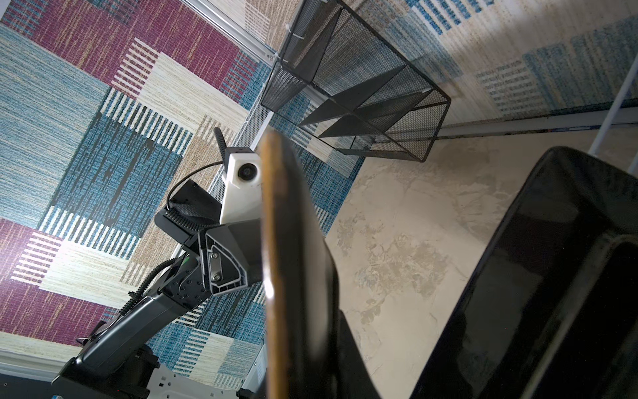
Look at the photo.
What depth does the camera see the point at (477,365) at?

about 13.4 cm

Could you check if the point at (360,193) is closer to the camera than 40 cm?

no

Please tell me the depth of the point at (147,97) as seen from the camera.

about 61.5 cm

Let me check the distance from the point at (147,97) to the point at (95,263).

about 46.5 cm

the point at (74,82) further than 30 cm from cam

yes

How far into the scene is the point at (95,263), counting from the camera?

about 64.3 cm

